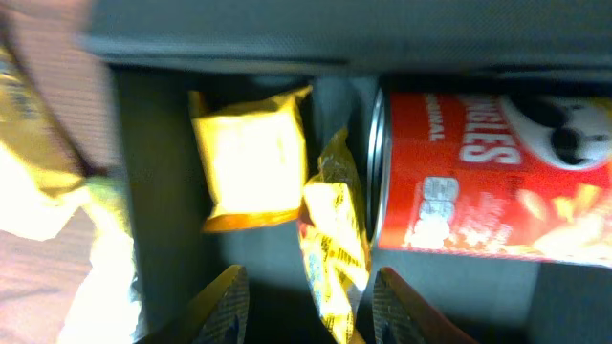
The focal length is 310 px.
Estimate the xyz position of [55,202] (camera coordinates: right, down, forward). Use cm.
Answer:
(-14.6, 1.7, 17.8)

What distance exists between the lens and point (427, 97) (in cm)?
11.2

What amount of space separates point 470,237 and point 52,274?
0.27m

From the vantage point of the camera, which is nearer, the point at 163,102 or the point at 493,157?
the point at 493,157

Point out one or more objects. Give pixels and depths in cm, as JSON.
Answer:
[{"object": "crumpled yellow packet", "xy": [335, 230], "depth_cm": 14.1}, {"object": "chip can", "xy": [478, 182], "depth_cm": 9.9}, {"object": "flat yellow packet", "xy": [251, 159], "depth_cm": 14.6}]

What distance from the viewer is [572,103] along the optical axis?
10.7 cm

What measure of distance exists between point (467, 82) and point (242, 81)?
0.356 ft

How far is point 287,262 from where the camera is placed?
0.20m

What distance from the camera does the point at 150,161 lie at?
0.390 ft

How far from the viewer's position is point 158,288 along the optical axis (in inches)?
4.99

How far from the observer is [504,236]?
105 millimetres

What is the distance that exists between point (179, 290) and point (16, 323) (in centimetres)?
20.0

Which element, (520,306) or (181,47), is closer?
(181,47)

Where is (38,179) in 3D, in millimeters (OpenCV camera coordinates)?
(-152, 4, 173)

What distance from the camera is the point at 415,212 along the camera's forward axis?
0.10m

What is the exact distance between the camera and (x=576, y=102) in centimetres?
10.7

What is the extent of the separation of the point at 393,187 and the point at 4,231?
269mm

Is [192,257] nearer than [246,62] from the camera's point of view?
No
